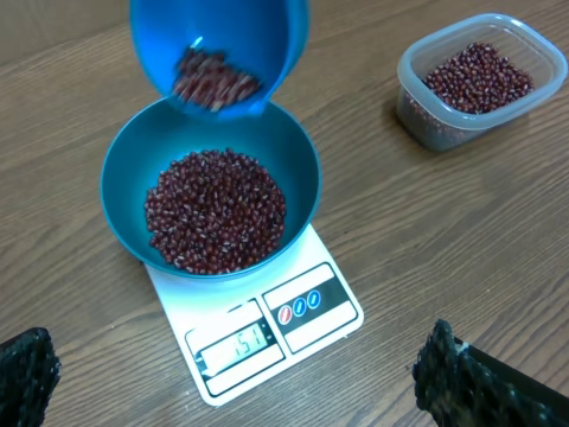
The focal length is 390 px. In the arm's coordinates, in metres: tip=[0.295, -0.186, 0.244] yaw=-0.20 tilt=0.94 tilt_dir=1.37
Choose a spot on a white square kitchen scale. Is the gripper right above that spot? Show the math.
White square kitchen scale: pixel (251, 322)
Going straight down, the gripper lands at: (239, 396)
Offset right in the picture ≈ 0.009 m
Offset up in the picture ≈ 0.058 m
Picture right, in the arm's axes = (cos(yaw), sin(yaw)) = (cos(-0.20), sin(-0.20)) = (0.980, -0.199)
Picture up, in the arm's axes = (-sin(yaw), cos(yaw)) = (0.199, 0.980)
Move = offset right × picture right + offset up × picture up = 0.009 × (0.980, -0.199) + 0.058 × (0.199, 0.980) = (0.020, 0.055) m
New position = tip + move = (0.295, -0.186) + (0.020, 0.055) = (0.315, -0.131) m
Distance to move = √(0.020² + 0.055²) = 0.059 m
Lined up (within 0.02 m)? 0.059 ≥ 0.02, so no
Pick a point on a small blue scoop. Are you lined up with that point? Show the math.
Small blue scoop: pixel (255, 30)
Going straight down, the gripper lands at: (239, 396)
Offset right in the picture ≈ 0.005 m
Offset up in the picture ≈ 0.159 m
Picture right, in the arm's axes = (cos(yaw), sin(yaw)) = (cos(-0.20), sin(-0.20)) = (0.980, -0.199)
Picture up, in the arm's axes = (-sin(yaw), cos(yaw)) = (0.199, 0.980)
Move = offset right × picture right + offset up × picture up = 0.005 × (0.980, -0.199) + 0.159 × (0.199, 0.980) = (0.037, 0.155) m
New position = tip + move = (0.295, -0.186) + (0.037, 0.155) = (0.332, -0.031) m
Distance to move = √(0.037² + 0.155²) = 0.159 m
Lined up (within 0.02 m)? 0.159 ≥ 0.02, so no
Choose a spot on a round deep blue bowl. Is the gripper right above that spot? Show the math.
Round deep blue bowl: pixel (162, 134)
Going straight down, the gripper lands at: (239, 396)
Offset right in the picture ≈ -0.072 m
Offset up in the picture ≈ 0.210 m
Picture right, in the arm's axes = (cos(yaw), sin(yaw)) = (cos(-0.20), sin(-0.20)) = (0.980, -0.199)
Picture up, in the arm's axes = (-sin(yaw), cos(yaw)) = (0.199, 0.980)
Move = offset right × picture right + offset up × picture up = -0.072 × (0.980, -0.199) + 0.210 × (0.199, 0.980) = (-0.029, 0.220) m
New position = tip + move = (0.295, -0.186) + (-0.029, 0.220) = (0.266, 0.034) m
Distance to move = √((-0.029)² + 0.220²) = 0.222 m
Lined up (within 0.02 m)? 0.222 ≥ 0.02, so no
